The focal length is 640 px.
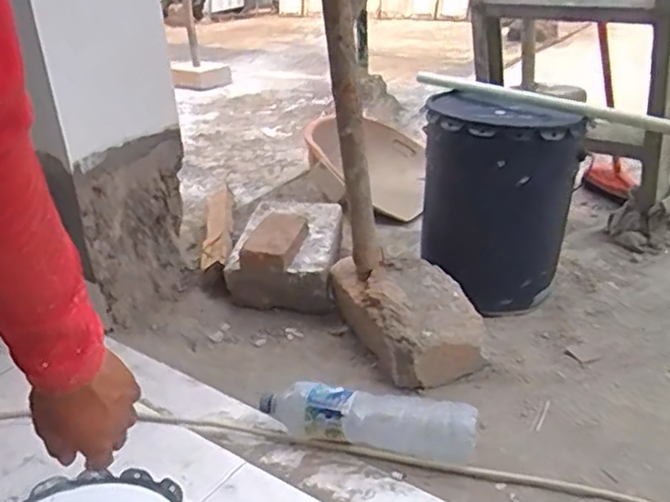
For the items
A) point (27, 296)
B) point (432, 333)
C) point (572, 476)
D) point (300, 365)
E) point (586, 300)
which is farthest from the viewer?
point (586, 300)

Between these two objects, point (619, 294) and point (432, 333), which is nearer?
point (432, 333)

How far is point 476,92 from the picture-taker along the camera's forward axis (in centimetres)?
123.4

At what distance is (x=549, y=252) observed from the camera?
3.909 feet

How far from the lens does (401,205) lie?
6.619 ft

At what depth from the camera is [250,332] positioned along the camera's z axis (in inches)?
47.25

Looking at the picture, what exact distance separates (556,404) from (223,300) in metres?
0.659

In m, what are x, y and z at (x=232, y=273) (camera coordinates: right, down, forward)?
(-0.204, 0.044, 1.260)

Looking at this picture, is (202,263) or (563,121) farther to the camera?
(202,263)

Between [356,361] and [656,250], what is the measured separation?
0.751m

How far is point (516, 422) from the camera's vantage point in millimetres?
966

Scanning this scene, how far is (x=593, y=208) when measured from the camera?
1645 mm

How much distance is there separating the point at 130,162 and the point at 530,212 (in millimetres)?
730

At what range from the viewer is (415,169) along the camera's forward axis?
6.454ft

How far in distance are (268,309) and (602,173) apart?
948mm

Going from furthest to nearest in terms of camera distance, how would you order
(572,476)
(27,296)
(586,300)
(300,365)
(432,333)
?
(586,300), (300,365), (432,333), (572,476), (27,296)

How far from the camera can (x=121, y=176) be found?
117.3cm

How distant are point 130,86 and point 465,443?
0.831 meters

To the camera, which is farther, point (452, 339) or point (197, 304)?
point (197, 304)

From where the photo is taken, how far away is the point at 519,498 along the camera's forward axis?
836 millimetres

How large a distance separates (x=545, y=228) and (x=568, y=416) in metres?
0.336

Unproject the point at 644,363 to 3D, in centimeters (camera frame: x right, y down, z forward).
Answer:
(51.7, 18.7, 106.2)

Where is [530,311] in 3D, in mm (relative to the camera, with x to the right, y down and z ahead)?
(375, 117, 1220)
